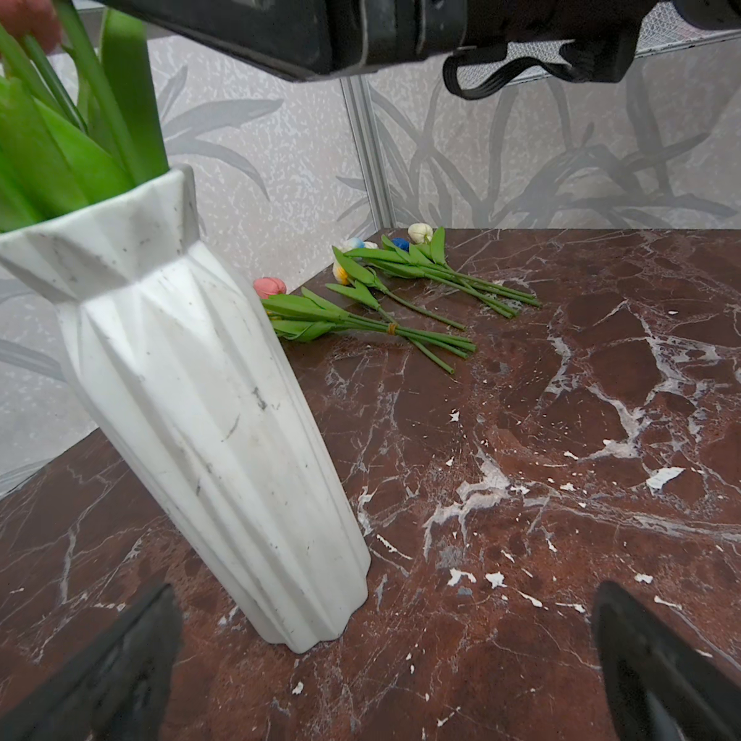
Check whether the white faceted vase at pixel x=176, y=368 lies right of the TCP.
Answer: No.
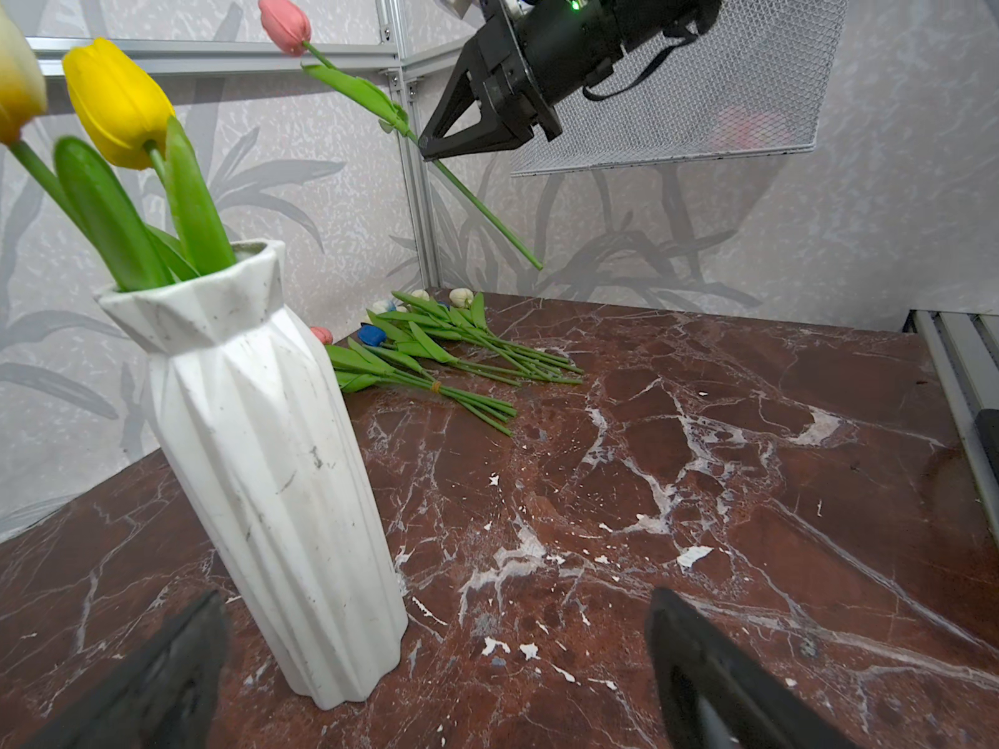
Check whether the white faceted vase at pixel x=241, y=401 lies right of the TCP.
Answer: No.
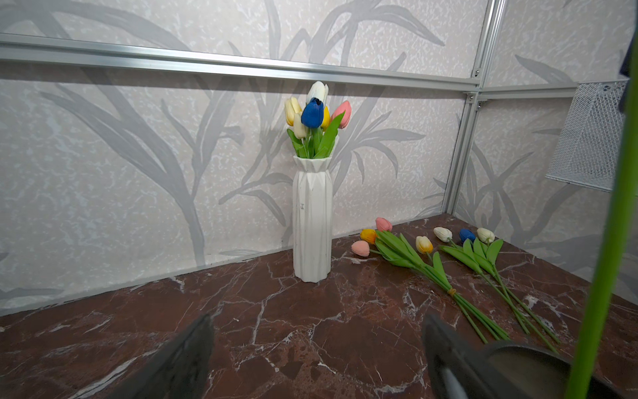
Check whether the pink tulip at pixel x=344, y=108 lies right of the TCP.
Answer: Yes.
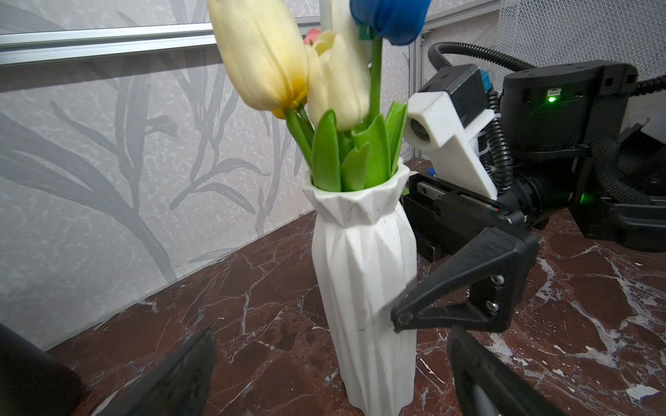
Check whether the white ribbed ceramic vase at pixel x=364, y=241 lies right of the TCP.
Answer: Yes.
